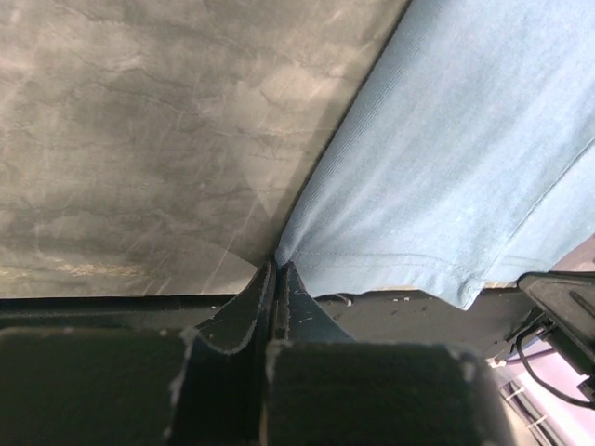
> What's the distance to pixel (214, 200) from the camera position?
About 11.7 cm from the camera.
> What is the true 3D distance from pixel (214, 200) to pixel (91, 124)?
Around 4.1 cm, point to point.
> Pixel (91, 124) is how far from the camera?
About 8.7 cm from the camera.
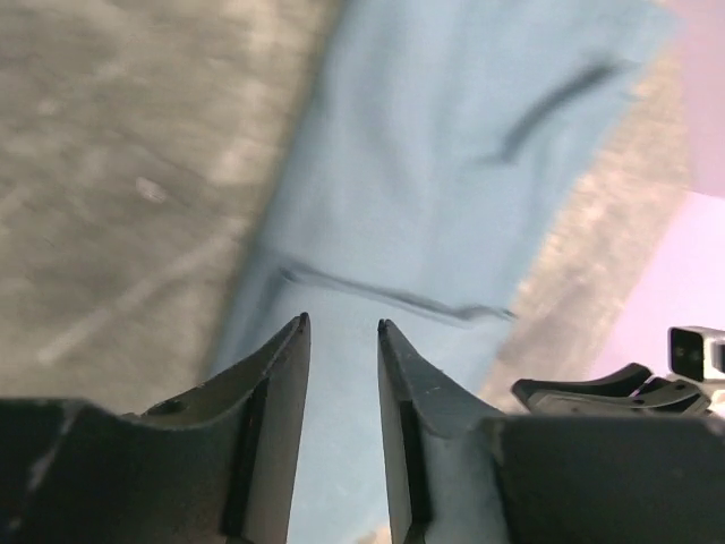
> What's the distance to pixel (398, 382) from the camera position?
About 9.2 cm from the camera.
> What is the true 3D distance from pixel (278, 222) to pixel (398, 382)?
Around 11.3 cm, point to point.
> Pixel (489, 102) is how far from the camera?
About 25.0 cm from the camera.
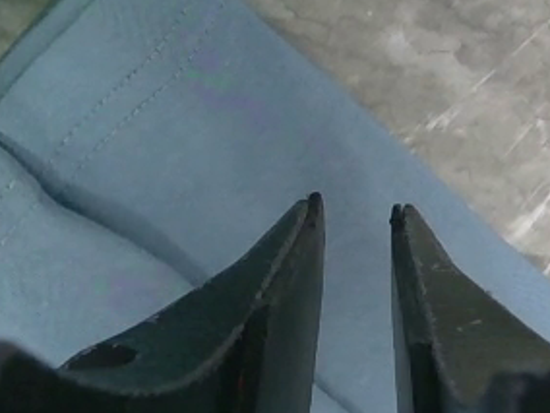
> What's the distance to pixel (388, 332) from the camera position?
About 22.3 cm from the camera.
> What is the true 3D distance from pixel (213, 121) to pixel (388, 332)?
Around 8.3 cm, point to point.
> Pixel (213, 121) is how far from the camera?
About 18.7 cm from the camera.
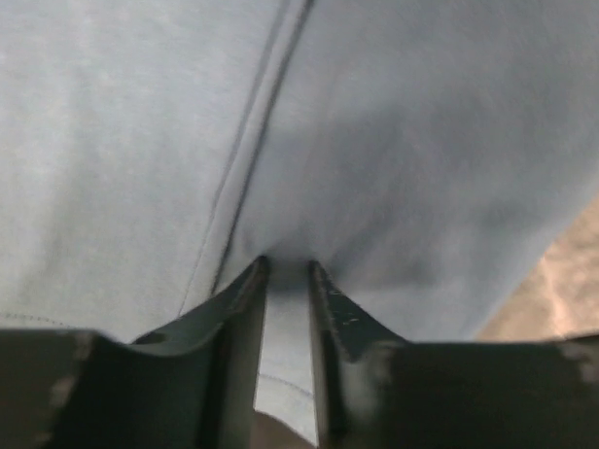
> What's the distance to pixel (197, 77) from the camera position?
About 11.5 cm from the camera.
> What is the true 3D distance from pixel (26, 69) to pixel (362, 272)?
Around 13.0 cm, point to point.
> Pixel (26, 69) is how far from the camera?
About 11.3 cm from the camera.
